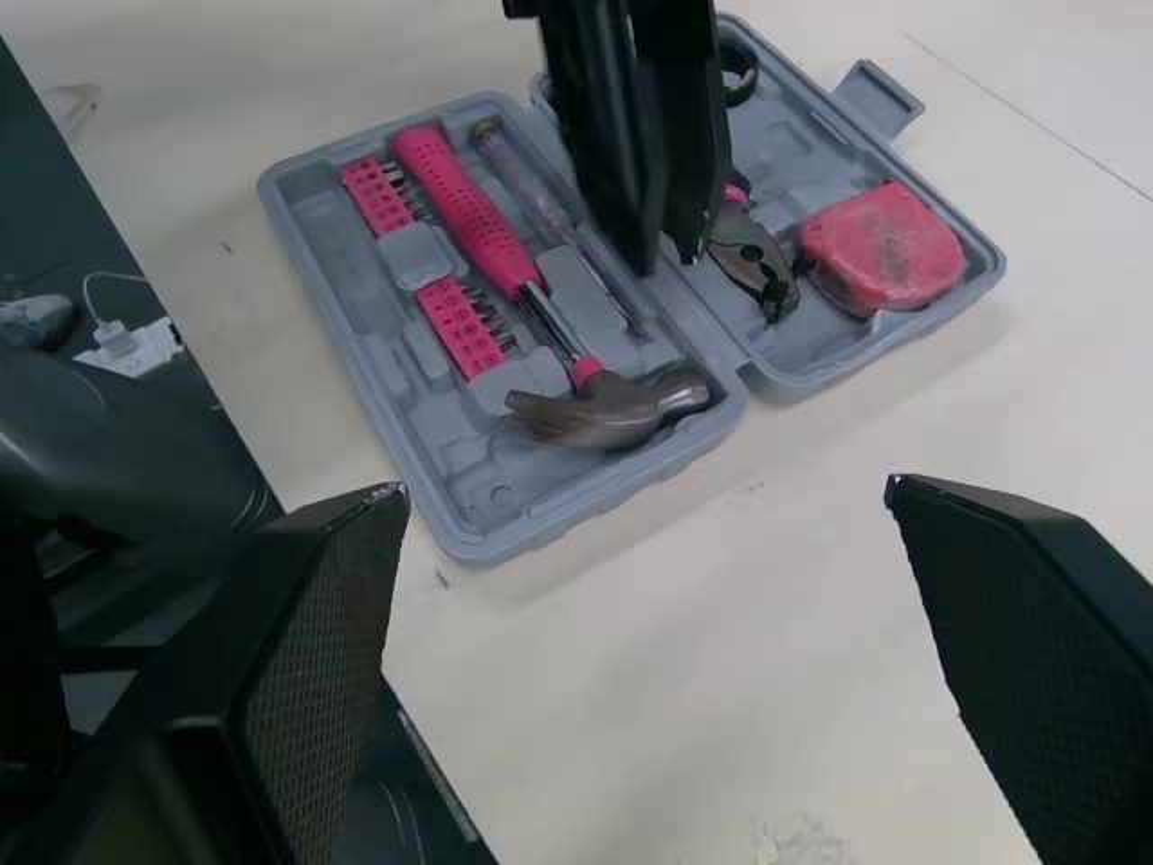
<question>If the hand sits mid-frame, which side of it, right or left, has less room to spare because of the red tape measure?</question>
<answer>right</answer>
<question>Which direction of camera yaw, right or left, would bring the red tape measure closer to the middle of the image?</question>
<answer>right</answer>
